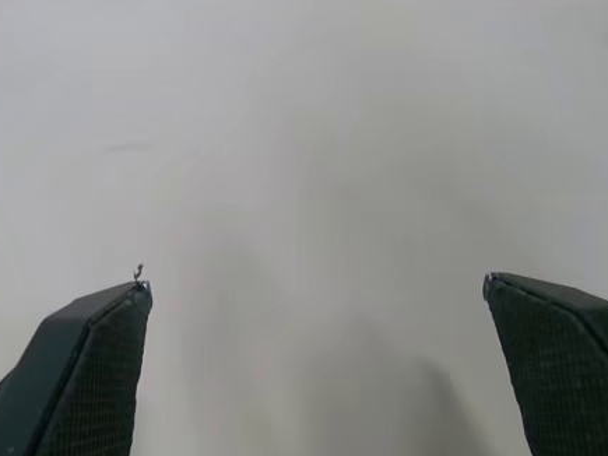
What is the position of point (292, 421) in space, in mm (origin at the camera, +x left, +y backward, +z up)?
(3, -125, -45)

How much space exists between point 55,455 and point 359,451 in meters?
0.08

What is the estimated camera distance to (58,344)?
67 millimetres

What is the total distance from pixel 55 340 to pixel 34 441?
1.5 cm

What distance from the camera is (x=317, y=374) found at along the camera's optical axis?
0.432ft

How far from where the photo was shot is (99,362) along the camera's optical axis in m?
0.07

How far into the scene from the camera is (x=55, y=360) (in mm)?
64

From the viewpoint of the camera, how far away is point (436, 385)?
123 millimetres

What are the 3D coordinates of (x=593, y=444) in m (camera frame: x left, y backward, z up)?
(-0.036, -0.069, -0.027)

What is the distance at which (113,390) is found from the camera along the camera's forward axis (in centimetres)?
7.6

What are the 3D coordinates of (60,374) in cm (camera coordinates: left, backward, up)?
(2.9, -6.2, -1.7)

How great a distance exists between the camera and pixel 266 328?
14.2 centimetres

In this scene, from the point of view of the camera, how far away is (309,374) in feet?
0.43

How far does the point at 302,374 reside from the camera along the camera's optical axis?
0.13 meters
